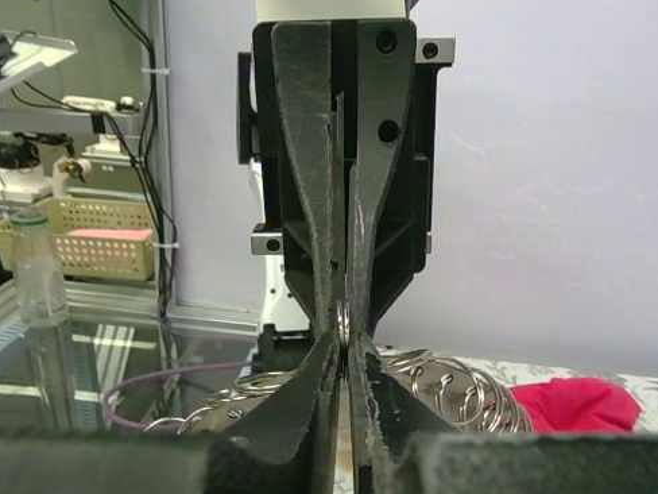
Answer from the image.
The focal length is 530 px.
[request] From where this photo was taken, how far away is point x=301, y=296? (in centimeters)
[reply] 20.7 cm
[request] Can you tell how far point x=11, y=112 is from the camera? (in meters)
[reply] 0.744 m
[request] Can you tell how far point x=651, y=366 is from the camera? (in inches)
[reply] 33.9 in
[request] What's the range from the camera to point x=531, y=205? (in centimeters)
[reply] 79.3 cm
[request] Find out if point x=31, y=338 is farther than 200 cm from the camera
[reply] no
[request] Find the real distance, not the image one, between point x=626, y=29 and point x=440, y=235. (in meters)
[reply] 0.374 m
